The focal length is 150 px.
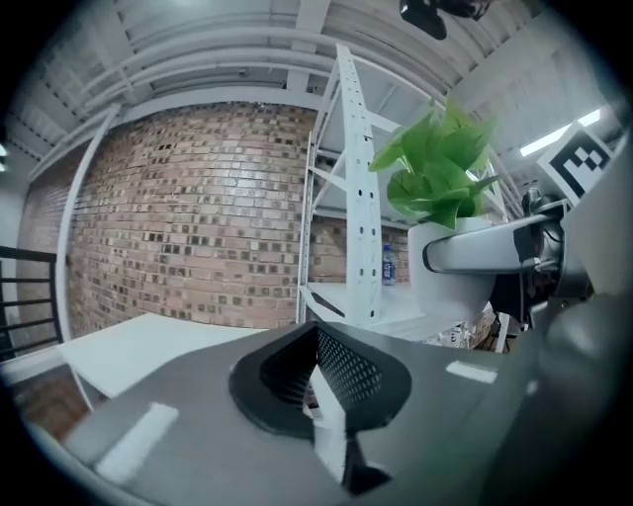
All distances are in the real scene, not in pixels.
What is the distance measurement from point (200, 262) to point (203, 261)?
0.73 inches

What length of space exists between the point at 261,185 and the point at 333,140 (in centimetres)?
51.6

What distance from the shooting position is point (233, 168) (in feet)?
2.536

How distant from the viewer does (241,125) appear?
80.5 cm

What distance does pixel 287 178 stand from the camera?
0.843m

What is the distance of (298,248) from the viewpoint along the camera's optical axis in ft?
2.682

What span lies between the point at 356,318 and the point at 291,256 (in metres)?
0.641

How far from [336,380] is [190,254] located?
92.4 cm

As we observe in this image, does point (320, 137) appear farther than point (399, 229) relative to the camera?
No

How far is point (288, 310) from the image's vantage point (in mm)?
770

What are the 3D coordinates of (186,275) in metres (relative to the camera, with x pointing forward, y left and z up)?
(0.659, 0.709, -0.132)

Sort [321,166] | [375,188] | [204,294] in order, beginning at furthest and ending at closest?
1. [321,166]
2. [204,294]
3. [375,188]

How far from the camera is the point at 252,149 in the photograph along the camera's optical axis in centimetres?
81.0

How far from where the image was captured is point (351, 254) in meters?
0.206

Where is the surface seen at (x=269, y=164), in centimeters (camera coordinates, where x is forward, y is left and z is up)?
(82.6, 29.0, 53.8)

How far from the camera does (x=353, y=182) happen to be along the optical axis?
0.216 metres

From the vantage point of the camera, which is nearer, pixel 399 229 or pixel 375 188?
pixel 375 188

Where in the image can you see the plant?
(435, 183)
